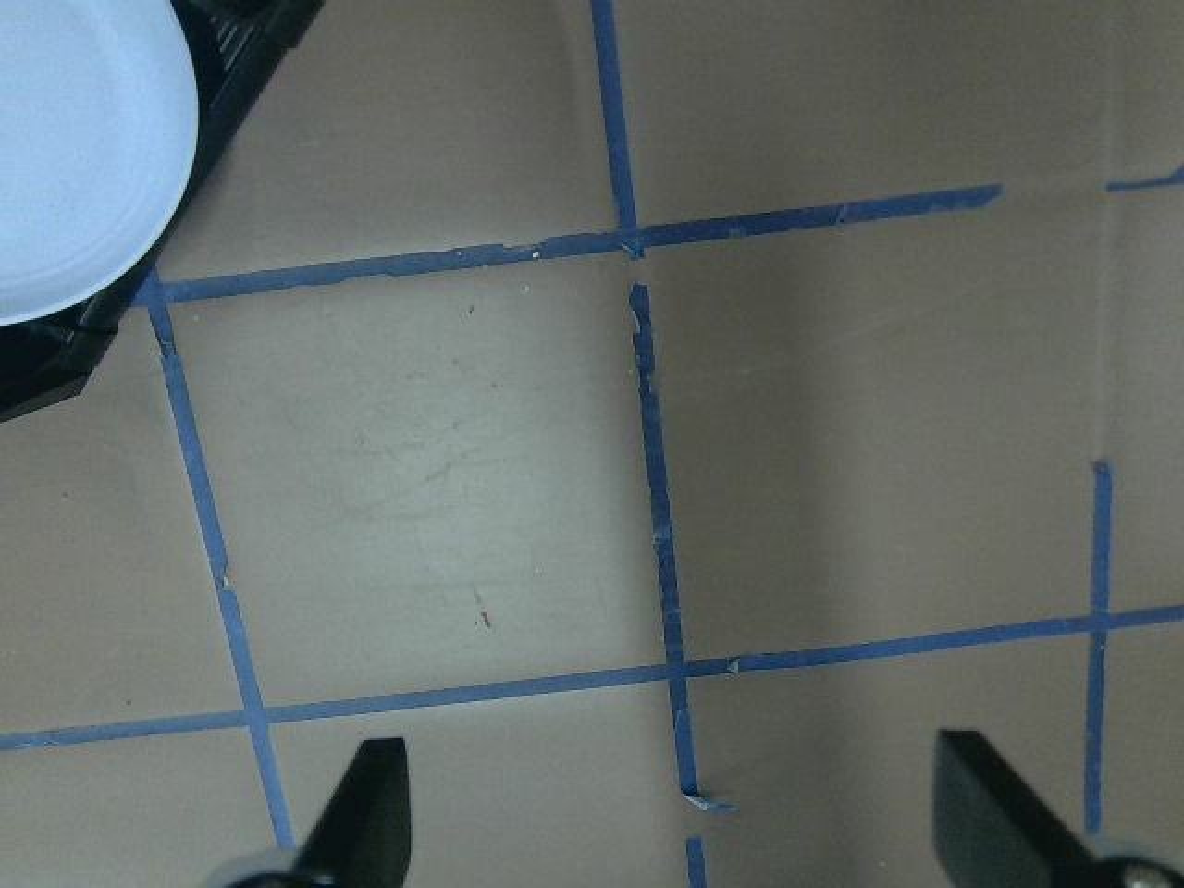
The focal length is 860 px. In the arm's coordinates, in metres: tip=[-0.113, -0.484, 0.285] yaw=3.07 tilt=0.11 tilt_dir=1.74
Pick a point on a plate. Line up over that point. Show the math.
Plate: at (97, 73)
Going straight down, the gripper lands at: (608, 434)
Error right in the image ~ -0.230 m
Error up in the image ~ 0.179 m
Image right, in the arm's axes = (cos(yaw), sin(yaw)) = (cos(3.07), sin(3.07)) = (-0.997, 0.072)
Image up, in the arm's axes = (-sin(yaw), cos(yaw)) = (-0.072, -0.997)
Move = error right * image right + error up * image up = -0.230 * (-0.997, 0.072) + 0.179 * (-0.072, -0.997) = (0.216, -0.195) m
Goal = tip + move = (-0.113, -0.484) + (0.216, -0.195) = (0.103, -0.679) m
Length of the move = sqrt(0.216**2 + (-0.195)**2) = 0.291 m
Lined up before the move (within 0.02 m)? 0.291 >= 0.02, so no
